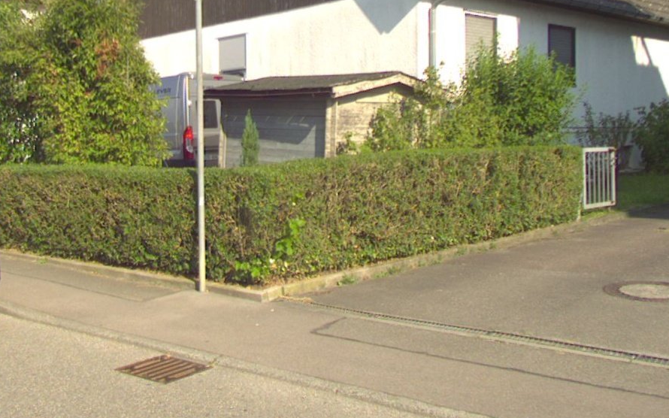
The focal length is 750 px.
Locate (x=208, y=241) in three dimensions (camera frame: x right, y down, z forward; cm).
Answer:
(-132, 34, 776)

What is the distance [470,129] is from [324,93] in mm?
2322

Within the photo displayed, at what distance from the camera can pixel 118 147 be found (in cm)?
930

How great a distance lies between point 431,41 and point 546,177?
409cm

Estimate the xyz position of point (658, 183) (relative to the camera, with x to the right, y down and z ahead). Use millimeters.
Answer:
(6313, -560, 16408)

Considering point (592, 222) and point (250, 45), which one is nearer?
point (592, 222)

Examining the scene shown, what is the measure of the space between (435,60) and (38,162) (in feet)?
23.6

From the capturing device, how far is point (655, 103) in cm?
2066

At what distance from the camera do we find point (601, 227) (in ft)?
36.6

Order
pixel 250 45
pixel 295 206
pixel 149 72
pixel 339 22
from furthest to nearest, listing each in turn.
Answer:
pixel 250 45 > pixel 339 22 > pixel 149 72 > pixel 295 206

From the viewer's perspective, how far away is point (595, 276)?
25.6ft

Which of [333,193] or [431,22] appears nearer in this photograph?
[333,193]

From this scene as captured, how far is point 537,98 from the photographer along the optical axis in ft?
41.4

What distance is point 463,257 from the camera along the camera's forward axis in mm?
8930

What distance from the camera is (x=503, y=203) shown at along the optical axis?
385 inches

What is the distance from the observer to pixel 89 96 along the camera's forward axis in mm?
9360

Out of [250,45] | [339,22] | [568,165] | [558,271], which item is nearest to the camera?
[558,271]

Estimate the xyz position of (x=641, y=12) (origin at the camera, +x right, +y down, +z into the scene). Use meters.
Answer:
(6.97, -4.48, 18.66)

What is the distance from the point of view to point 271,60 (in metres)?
16.0

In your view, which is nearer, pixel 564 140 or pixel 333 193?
pixel 333 193

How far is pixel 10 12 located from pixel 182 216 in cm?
538

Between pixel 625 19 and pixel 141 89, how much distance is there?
45.3 feet

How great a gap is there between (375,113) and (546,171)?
2.44 m
